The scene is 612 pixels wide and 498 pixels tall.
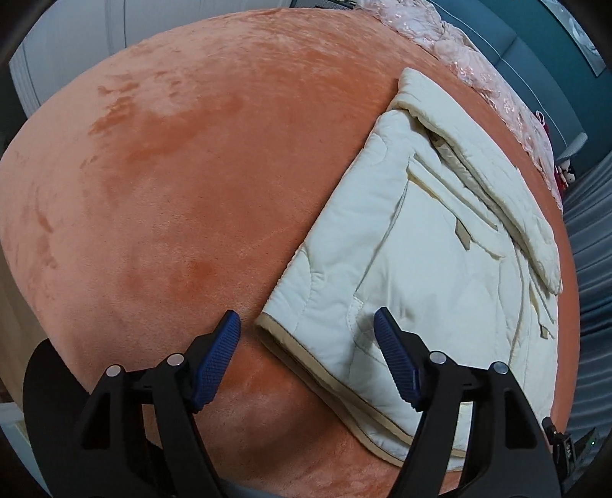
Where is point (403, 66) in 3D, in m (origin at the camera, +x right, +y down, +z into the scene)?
(0.237, -0.445, 0.412)

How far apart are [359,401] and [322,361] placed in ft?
0.104

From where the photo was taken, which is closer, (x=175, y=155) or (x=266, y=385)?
(x=266, y=385)

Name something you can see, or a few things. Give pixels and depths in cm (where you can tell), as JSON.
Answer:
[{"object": "pink lace cover", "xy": [458, 58]}, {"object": "cream quilted jacket", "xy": [439, 268], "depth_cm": 15.6}, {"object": "orange plush blanket", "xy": [172, 192], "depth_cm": 12.8}]

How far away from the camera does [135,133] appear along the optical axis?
13.1 centimetres

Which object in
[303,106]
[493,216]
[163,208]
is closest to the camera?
[163,208]

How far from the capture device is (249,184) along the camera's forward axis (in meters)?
0.149

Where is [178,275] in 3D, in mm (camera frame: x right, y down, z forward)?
(-69, 14, 113)

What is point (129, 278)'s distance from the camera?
0.101m

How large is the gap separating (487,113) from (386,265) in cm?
99.9

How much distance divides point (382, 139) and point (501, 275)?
7.83 inches

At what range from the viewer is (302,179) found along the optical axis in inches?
6.59

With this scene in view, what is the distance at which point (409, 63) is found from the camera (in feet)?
1.490

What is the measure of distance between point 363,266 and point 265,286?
5.9 cm

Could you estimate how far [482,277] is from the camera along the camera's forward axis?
17.4 cm

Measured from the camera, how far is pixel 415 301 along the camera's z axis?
0.137m

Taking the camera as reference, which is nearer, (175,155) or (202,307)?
(202,307)

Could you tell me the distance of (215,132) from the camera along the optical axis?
15.6cm
